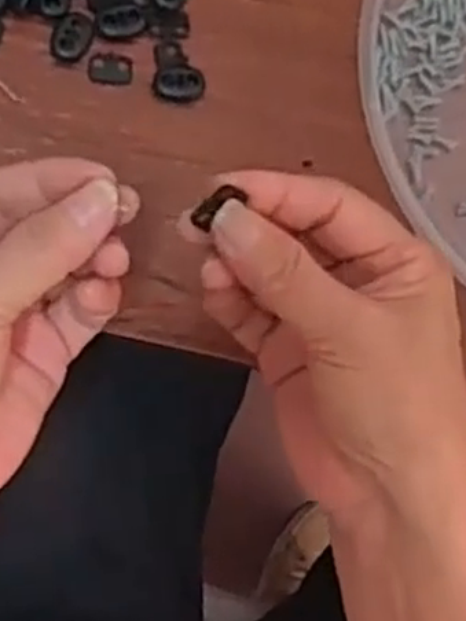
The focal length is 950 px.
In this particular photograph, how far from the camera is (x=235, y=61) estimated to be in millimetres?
428

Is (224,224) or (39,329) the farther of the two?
(39,329)

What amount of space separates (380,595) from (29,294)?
0.503 ft

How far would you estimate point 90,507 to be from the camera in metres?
0.455

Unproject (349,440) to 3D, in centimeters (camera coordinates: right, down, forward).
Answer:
(3.7, 4.2, 30.1)

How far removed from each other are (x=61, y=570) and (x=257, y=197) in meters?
0.235

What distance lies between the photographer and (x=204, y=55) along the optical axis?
42.5 centimetres

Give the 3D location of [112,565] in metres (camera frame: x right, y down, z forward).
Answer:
(-0.060, 0.126, 0.456)

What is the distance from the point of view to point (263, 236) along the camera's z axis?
300 mm

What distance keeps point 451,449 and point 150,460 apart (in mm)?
199

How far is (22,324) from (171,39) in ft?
0.535

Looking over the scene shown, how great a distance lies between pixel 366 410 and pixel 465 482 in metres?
0.041

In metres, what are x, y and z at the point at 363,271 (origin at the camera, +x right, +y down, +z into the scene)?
(0.043, -0.012, 0.318)

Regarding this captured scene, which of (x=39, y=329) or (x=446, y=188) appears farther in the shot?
(x=446, y=188)

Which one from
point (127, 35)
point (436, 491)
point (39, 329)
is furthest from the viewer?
point (127, 35)

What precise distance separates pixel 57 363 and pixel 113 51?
0.510 feet

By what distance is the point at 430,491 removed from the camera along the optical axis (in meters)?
0.293

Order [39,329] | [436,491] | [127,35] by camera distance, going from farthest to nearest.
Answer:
[127,35] → [39,329] → [436,491]

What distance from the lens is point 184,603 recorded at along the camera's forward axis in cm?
49.1

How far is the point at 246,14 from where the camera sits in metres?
0.432

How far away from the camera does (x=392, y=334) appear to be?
0.297 metres

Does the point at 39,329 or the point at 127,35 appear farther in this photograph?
the point at 127,35

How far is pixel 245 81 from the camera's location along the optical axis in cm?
42.8
